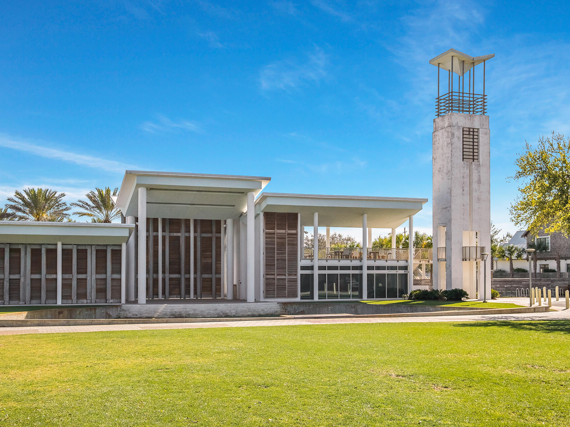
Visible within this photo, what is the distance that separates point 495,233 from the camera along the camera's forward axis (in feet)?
251

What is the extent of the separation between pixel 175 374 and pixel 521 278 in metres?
48.4

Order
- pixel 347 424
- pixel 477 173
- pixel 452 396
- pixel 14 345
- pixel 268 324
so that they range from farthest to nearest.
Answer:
pixel 477 173
pixel 268 324
pixel 14 345
pixel 452 396
pixel 347 424

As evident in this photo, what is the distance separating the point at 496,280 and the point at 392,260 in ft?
43.4

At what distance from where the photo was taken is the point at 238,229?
38.5 meters

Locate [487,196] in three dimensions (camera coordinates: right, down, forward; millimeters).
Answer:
(13652, -1118, 33900)

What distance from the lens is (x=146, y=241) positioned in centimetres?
3814

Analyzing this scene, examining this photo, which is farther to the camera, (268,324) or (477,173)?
(477,173)

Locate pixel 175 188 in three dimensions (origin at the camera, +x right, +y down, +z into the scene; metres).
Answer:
(-6.52, -1.46, 29.24)

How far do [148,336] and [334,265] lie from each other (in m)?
21.7

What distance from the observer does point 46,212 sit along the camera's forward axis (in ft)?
146

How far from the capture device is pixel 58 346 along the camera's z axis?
41.4 ft

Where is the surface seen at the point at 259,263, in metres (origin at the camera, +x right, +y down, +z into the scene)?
(-1.79, 3.48, 34.38)

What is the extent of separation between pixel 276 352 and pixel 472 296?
25659 millimetres

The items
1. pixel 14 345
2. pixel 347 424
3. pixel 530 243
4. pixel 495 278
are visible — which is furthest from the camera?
pixel 530 243

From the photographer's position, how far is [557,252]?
5239cm

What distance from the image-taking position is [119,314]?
85.7 ft

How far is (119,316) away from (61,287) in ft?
18.6

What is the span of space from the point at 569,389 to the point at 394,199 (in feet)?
88.1

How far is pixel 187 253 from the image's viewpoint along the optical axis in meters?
38.4

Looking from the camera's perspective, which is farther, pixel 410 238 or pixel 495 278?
pixel 495 278

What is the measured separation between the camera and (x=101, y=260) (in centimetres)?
2999

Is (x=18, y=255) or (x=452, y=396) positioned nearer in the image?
(x=452, y=396)
